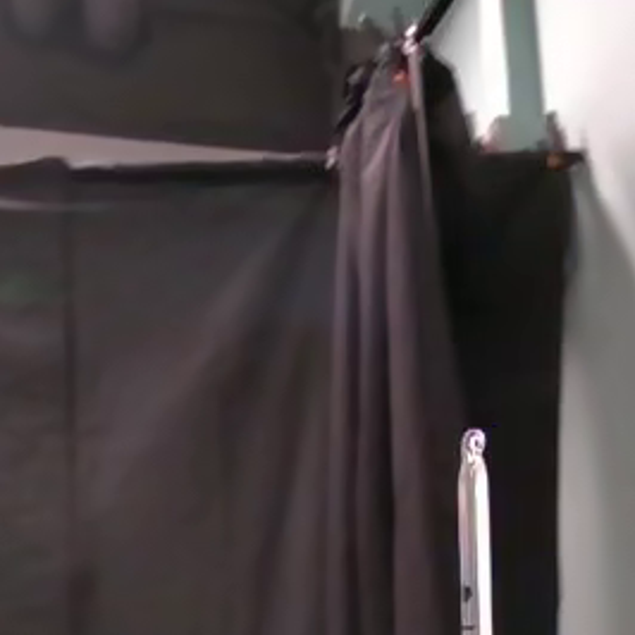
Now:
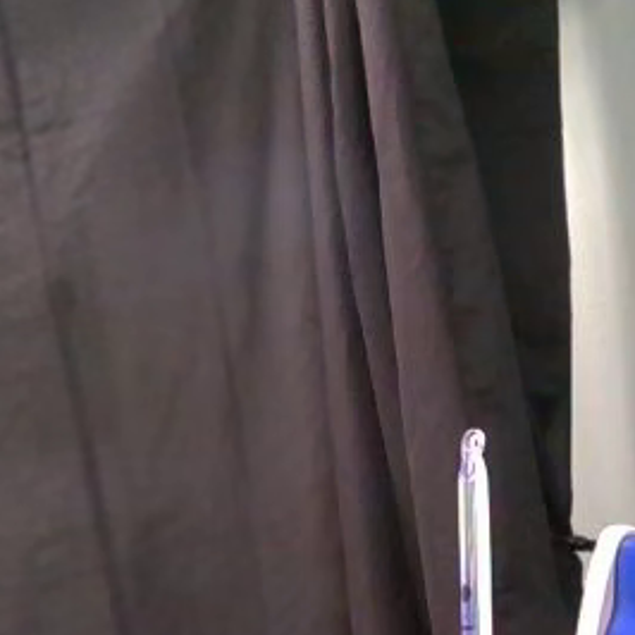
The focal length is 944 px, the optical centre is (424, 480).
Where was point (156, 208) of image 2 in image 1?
[182, 513]
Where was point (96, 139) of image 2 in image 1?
[137, 447]
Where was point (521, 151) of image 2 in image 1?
[521, 493]
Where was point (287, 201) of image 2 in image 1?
[305, 519]
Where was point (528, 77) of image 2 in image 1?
[532, 428]
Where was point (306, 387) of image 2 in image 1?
out of view
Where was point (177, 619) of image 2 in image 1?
out of view
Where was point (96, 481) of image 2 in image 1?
out of view
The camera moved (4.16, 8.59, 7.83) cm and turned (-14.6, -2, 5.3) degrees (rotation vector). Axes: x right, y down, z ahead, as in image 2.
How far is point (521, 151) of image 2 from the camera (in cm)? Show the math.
In image 1: (521, 493)
Lens distortion: small
With the camera's turn undone = (521, 493) rotated by (14.6, 2, -5.3) degrees = (547, 237)
Shift in y = 237 - 151 = 86 px
Pixels from centre = 237 - 480 = -243 px
Depth = (focal length * move down - pixels from centre * move ahead) / shift = (944 * 8.59 - (-243) * 7.83) / 86 = (8108.96 - (-1902.69)) / 86 = 10011.65 / 86 = 116.4 cm
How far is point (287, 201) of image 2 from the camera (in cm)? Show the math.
In image 1: (305, 519)
Lens distortion: small
With the camera's turn undone = (305, 519) rotated by (14.6, 2, -5.3) degrees = (329, 286)
Shift in y = 286 - 201 = 85 px
Pixels from centre = 286 - 480 = -194 px
Depth = (focal length * move down - pixels from centre * move ahead) / shift = (944 * 8.59 - (-194) * 7.83) / 85 = (8108.96 - (-1519.02)) / 85 = 9627.98 / 85 = 113.3 cm
